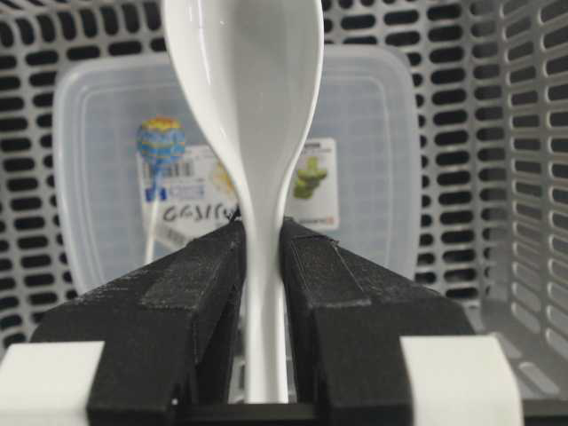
Find a lollipop. Give the pixel, then the depth in inches.

column 160, row 146, 12 inches

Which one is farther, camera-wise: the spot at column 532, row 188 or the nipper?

Not in the image

Looking at this photo, what's the depth of the spot at column 383, row 29? [inches]

Approx. 15 inches

Tell me how far it is between the spot at column 553, row 322 and the spot at column 26, row 138. [inches]

Approx. 15 inches

